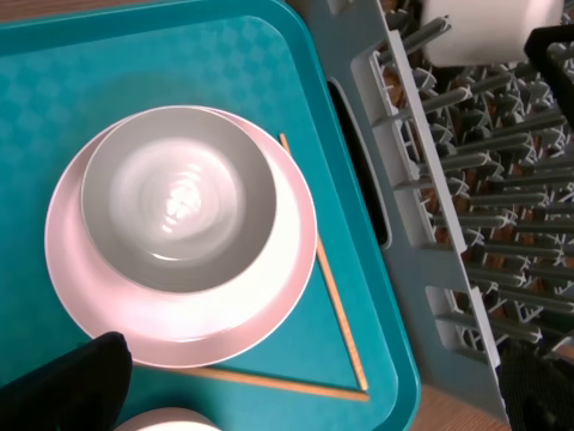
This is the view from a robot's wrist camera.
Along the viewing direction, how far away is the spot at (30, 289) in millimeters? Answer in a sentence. From where the picture was taken, the spot at (30, 289) is about 269 millimetres away.
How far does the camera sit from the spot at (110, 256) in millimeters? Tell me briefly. The spot at (110, 256) is at a depth of 250 millimetres.
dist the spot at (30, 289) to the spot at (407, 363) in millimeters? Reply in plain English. Straight-line distance, the spot at (30, 289) to the spot at (407, 363): 309 millimetres.
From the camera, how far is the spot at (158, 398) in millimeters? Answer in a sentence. The distance from the camera to the spot at (158, 398) is 295 millimetres.
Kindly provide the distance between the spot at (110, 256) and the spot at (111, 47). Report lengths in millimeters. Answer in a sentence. The segment joining the spot at (110, 256) and the spot at (111, 47) has a length of 151 millimetres.
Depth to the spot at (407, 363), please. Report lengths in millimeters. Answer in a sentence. The estimated depth of the spot at (407, 363) from the camera is 355 millimetres.
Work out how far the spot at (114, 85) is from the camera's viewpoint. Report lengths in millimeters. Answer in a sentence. The photo places the spot at (114, 85) at a depth of 286 millimetres.
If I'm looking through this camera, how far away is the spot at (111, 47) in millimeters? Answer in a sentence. The distance from the camera to the spot at (111, 47) is 286 millimetres.
